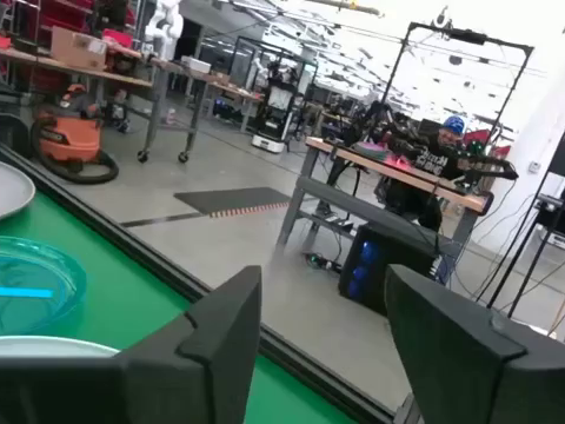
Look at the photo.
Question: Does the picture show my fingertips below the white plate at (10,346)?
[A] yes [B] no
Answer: B

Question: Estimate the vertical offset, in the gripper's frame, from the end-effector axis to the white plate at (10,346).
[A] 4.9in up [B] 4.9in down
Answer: B

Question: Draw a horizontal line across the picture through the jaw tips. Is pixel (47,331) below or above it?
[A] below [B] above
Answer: A

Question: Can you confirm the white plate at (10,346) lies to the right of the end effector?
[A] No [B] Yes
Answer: A

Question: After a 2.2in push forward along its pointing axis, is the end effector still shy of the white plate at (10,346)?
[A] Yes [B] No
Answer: A

